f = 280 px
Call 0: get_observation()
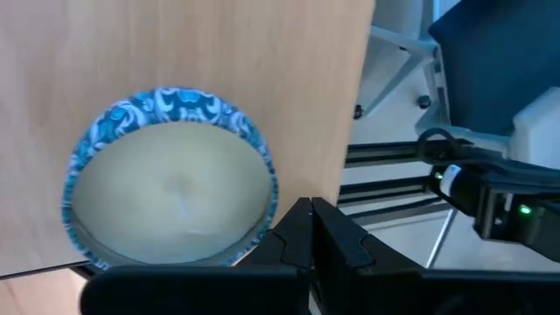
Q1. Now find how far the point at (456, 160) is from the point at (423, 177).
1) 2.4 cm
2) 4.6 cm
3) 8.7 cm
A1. 2

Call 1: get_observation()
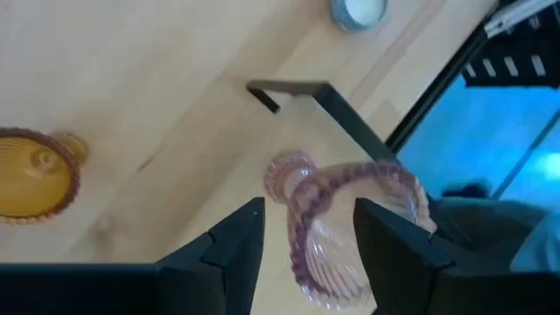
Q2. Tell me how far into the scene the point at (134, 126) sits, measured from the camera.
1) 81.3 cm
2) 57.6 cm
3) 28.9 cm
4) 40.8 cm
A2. 3

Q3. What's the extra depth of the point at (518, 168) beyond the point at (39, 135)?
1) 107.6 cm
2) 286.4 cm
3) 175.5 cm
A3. 3

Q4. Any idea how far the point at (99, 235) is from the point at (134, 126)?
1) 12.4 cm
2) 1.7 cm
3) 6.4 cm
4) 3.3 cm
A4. 1

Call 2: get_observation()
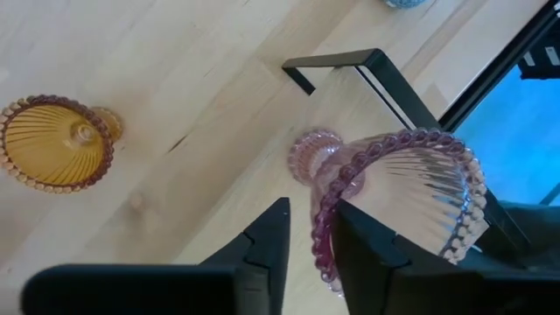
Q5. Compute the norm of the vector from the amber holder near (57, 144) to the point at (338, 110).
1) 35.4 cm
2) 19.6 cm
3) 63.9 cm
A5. 2

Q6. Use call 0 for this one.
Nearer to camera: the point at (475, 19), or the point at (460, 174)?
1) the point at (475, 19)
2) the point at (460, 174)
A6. 2

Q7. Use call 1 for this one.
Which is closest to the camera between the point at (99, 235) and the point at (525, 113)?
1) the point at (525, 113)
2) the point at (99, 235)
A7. 2

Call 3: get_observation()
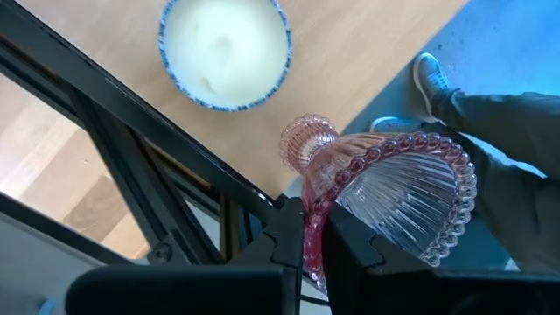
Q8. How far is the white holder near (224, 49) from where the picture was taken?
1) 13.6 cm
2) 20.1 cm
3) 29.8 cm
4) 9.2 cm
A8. 1

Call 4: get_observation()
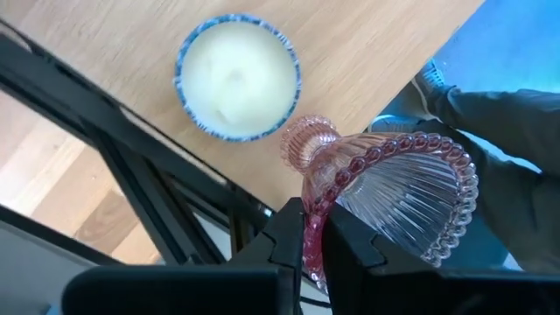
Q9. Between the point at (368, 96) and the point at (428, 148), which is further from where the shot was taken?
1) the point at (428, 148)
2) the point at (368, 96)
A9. 2

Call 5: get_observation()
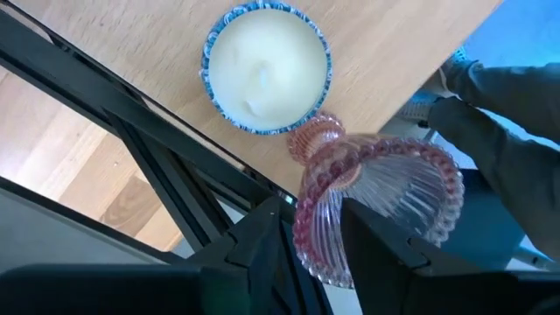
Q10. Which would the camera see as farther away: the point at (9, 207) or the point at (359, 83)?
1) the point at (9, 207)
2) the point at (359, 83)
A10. 1

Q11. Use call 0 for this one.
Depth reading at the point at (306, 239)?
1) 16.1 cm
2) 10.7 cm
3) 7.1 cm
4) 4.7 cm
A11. 3

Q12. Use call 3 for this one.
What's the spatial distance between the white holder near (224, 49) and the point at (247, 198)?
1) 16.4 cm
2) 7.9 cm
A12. 2

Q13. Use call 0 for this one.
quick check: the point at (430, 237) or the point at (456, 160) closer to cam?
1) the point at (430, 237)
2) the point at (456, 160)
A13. 2

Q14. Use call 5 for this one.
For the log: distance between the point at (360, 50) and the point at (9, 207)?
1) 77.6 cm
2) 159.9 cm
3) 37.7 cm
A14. 2

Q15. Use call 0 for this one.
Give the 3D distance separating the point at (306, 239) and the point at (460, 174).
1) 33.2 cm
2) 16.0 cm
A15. 1

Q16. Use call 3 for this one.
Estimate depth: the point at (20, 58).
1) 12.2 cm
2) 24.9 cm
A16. 2

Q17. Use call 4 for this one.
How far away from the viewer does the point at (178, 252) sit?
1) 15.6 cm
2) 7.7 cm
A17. 1

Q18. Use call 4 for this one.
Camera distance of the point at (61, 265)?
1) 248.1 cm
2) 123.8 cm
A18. 2

